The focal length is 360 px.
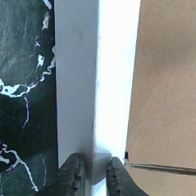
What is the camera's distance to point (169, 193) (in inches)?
8.47

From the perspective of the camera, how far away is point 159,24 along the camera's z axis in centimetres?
14.1

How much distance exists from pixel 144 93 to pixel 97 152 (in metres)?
0.034

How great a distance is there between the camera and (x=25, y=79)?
133 millimetres

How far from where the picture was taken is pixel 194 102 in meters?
0.187

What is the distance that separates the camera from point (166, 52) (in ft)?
0.499

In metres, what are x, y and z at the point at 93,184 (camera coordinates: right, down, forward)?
(-0.002, 0.036, 0.147)

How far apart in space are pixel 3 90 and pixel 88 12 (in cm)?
4.2

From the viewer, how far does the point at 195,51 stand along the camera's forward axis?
166mm

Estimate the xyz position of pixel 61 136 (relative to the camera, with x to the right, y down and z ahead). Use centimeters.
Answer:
(-1.6, 1.7, 15.1)

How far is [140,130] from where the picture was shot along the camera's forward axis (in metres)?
0.164

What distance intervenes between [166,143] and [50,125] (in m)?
0.067

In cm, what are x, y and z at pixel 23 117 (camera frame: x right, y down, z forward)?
(-2.9, 0.8, 14.0)

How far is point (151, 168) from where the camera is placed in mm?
182

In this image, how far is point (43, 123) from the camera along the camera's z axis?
0.486 feet
